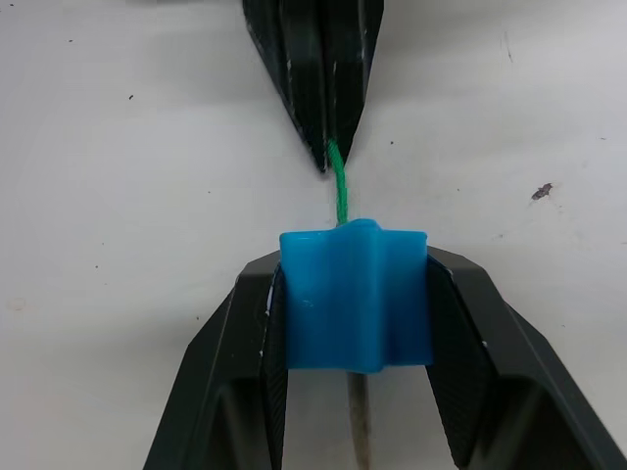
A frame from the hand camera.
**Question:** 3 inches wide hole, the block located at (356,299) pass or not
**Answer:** yes

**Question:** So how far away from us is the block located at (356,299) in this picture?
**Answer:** 76 millimeters

